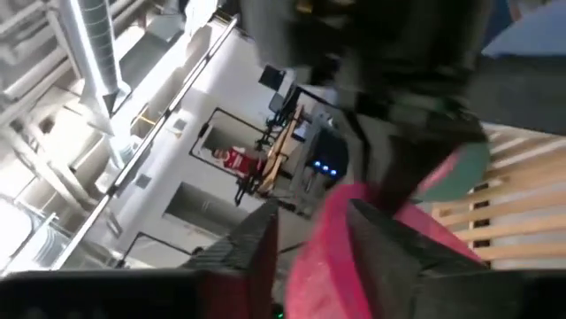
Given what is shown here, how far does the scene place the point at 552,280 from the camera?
35 millimetres

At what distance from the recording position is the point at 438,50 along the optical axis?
0.366 feet

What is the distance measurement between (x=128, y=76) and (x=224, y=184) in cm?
192.6

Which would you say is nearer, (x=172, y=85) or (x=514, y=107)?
(x=514, y=107)

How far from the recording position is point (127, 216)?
13.164ft

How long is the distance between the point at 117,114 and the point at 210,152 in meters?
1.244

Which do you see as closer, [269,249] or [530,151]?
[269,249]

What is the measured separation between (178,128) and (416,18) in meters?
4.575

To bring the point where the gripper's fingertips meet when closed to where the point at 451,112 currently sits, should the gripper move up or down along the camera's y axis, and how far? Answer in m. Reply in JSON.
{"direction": "up", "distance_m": 0.040}

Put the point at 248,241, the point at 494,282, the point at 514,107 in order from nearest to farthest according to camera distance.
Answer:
the point at 494,282 → the point at 248,241 → the point at 514,107

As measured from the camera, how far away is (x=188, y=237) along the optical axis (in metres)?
4.196

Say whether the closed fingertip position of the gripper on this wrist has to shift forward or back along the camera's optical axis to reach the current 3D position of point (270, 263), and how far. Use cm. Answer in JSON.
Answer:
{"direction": "back", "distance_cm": 2.4}

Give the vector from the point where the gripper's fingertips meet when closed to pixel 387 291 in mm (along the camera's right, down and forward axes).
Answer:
(16, 14, -37)

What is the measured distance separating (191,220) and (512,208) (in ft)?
14.311

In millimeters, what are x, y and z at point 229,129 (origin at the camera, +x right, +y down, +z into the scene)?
(-800, -462, 4082)

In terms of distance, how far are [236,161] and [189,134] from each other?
121.6 cm

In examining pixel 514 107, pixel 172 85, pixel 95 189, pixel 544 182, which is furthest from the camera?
pixel 172 85

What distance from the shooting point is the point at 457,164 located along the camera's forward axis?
0.359 meters

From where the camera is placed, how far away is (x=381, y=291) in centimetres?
7.6

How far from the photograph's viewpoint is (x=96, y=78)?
2.812m

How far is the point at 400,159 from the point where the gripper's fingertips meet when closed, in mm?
51

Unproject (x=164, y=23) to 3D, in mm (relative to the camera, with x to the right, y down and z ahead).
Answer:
(-1556, -1787, 3659)

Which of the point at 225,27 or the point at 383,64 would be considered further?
the point at 225,27

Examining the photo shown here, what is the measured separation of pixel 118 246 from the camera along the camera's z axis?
3.953m

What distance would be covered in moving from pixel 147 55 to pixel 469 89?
402.0 centimetres

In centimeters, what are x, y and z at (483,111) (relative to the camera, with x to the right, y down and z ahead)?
(8.1, -2.1, 11.6)

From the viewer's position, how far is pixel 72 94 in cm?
301.5
